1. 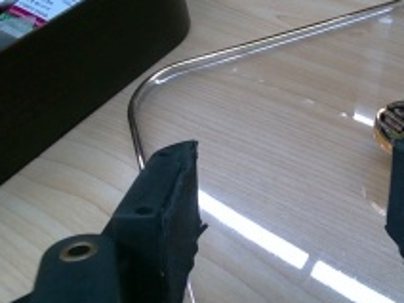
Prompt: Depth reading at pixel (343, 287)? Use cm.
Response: Approx. 16.7 cm

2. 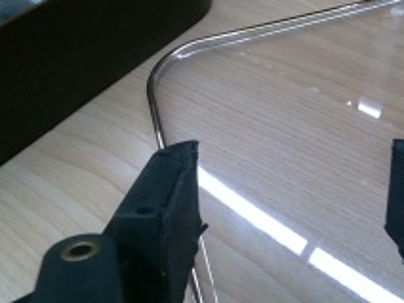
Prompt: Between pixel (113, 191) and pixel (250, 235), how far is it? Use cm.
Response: Approx. 7.0 cm

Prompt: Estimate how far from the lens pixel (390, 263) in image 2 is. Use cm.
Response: Approx. 16.1 cm

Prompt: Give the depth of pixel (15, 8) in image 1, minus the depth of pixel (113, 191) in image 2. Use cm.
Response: 6.1 cm

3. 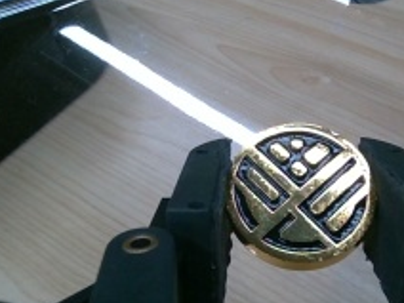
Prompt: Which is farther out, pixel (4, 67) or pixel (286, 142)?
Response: Pixel (4, 67)

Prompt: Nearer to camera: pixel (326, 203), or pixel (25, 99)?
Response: Pixel (326, 203)

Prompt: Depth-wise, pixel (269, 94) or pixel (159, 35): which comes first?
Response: Pixel (269, 94)

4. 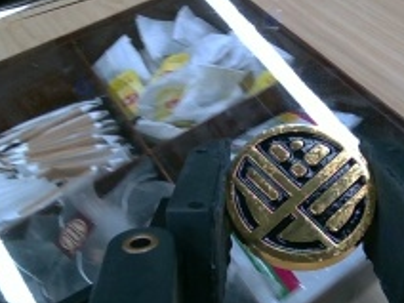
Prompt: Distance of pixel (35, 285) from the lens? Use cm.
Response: Approx. 21.1 cm

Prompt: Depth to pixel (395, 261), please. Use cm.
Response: Approx. 7.2 cm

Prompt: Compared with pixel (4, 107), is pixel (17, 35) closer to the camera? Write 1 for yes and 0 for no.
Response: 0

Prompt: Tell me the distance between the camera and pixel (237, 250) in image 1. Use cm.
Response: Approx. 18.8 cm

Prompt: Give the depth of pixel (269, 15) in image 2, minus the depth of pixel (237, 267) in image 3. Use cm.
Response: 10.5 cm

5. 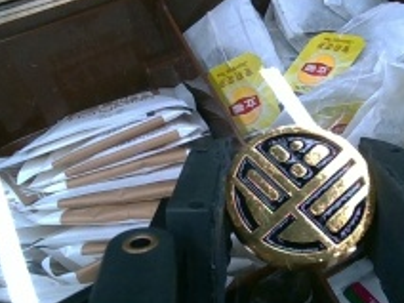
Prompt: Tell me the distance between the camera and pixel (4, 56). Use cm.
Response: Approx. 17.6 cm

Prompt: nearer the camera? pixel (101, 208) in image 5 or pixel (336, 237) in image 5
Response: Pixel (336, 237) in image 5

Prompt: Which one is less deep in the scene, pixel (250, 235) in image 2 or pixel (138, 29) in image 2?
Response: Pixel (250, 235) in image 2

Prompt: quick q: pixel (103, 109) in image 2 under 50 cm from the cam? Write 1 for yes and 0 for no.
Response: 1

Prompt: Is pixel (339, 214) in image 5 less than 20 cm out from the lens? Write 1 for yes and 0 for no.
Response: 1

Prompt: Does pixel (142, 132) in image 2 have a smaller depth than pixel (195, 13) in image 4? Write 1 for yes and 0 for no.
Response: 1

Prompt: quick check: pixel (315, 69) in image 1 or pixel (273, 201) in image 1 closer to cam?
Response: Pixel (273, 201) in image 1

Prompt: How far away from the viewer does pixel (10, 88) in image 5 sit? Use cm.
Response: Approx. 18.7 cm

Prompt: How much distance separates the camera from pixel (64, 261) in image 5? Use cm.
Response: Approx. 12.5 cm

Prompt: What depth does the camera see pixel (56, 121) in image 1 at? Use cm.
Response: Approx. 24.8 cm

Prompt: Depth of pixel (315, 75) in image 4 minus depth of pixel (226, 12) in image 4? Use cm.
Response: Approx. -6.3 cm

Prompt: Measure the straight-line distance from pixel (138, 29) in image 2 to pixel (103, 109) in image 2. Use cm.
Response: Approx. 5.1 cm

